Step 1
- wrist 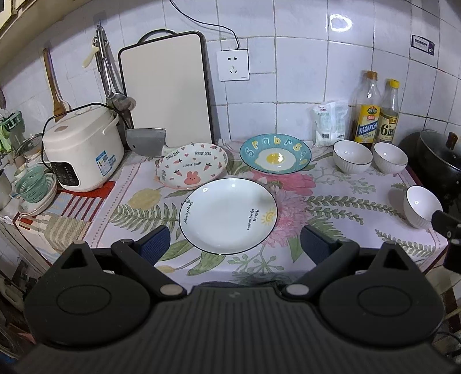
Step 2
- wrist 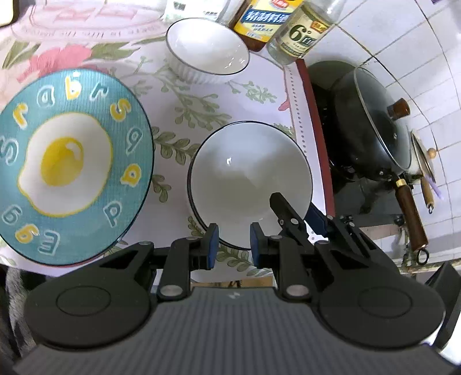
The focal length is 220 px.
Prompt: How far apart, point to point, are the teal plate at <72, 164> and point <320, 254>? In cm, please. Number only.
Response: 22.4

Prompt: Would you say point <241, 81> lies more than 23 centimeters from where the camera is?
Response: yep

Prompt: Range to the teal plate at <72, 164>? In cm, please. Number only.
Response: 17.3

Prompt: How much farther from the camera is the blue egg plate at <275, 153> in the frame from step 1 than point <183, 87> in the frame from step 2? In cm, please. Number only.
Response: 34.7

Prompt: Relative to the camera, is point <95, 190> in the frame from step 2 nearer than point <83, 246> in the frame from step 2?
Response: nope

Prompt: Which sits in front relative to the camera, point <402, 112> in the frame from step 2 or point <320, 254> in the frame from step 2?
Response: point <320, 254> in the frame from step 2

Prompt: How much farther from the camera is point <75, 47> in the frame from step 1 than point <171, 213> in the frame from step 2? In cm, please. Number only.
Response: 26.7

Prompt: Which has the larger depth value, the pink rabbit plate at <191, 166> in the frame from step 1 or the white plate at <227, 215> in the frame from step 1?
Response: pink rabbit plate

